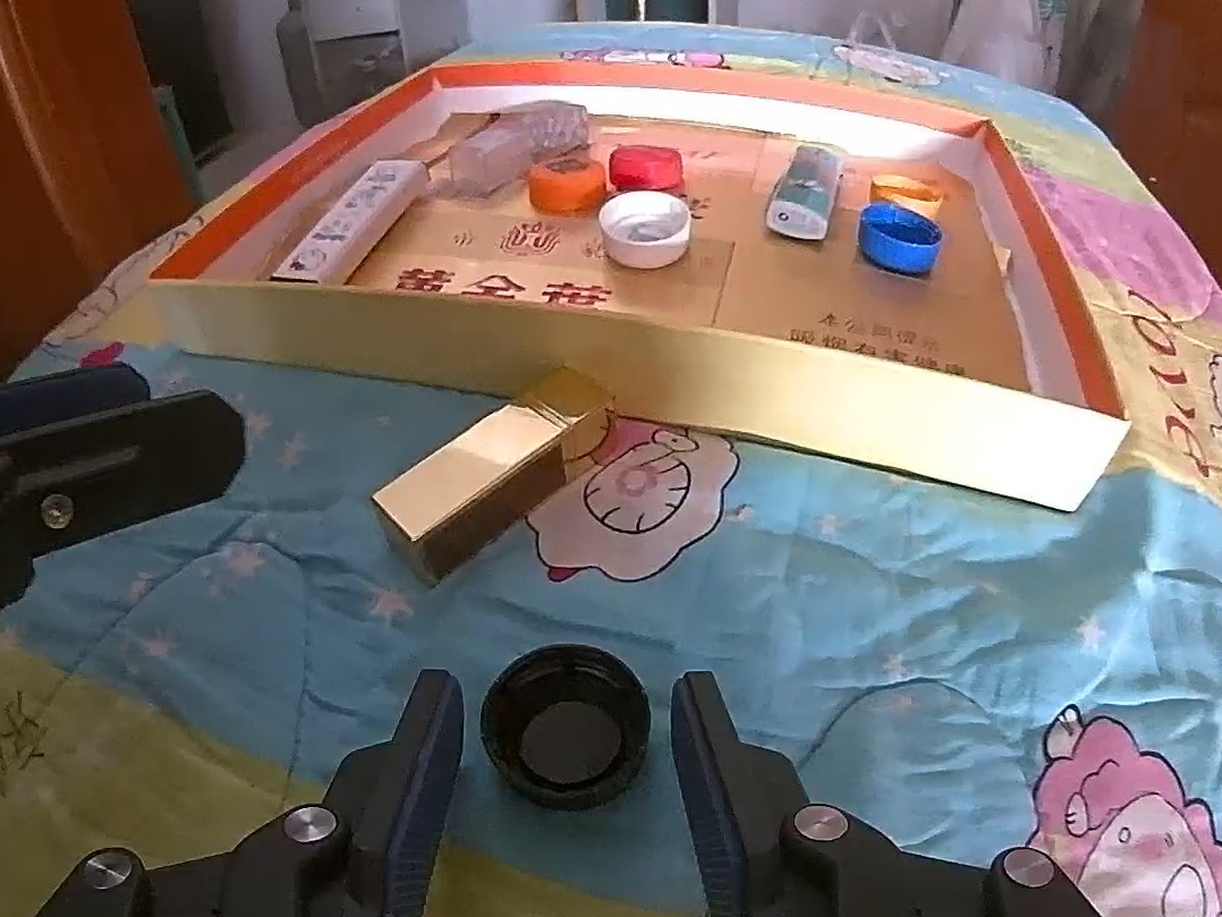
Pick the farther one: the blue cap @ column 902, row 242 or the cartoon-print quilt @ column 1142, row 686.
The farther one is the blue cap.

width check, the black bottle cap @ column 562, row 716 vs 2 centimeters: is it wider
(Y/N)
Y

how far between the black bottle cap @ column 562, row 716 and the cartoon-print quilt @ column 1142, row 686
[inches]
5.3 inches or so.

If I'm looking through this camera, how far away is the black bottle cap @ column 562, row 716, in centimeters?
The depth is 12.9 centimeters.

